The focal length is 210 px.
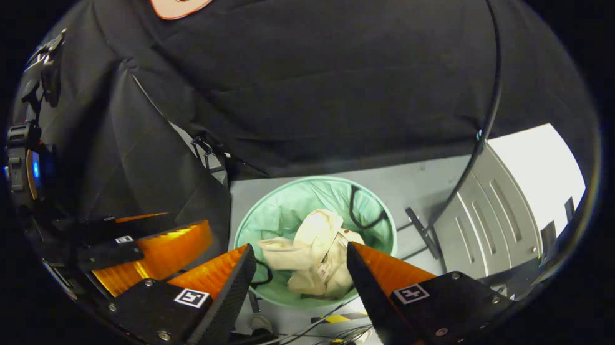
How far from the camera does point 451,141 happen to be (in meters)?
0.98

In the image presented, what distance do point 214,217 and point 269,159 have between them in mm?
486

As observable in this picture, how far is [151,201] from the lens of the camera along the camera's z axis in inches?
25.88

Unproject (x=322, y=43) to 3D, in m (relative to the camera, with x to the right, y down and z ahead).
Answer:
(0.062, -0.512, 0.559)

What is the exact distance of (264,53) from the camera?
579 millimetres

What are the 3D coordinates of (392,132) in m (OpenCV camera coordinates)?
(0.434, -0.219, 0.925)

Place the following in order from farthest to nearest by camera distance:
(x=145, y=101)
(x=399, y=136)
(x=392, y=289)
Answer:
(x=399, y=136) > (x=145, y=101) > (x=392, y=289)

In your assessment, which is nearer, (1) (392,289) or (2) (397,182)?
(1) (392,289)

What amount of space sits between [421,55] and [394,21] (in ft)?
0.66

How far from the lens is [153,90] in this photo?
0.58m

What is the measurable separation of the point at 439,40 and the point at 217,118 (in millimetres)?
1059

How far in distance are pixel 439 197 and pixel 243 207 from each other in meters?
1.12

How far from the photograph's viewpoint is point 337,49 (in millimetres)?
579

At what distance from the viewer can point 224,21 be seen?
1.437 feet

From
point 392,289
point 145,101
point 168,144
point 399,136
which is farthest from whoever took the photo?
point 399,136

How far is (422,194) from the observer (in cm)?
92.6

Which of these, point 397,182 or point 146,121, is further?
point 397,182

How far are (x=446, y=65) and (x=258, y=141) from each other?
3.309 feet

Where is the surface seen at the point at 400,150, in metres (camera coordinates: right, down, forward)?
(0.510, -0.129, 1.004)

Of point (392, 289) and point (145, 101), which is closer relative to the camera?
point (392, 289)

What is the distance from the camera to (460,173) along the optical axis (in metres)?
0.93

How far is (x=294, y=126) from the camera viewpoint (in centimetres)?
89.1

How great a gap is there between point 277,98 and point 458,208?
0.87 meters
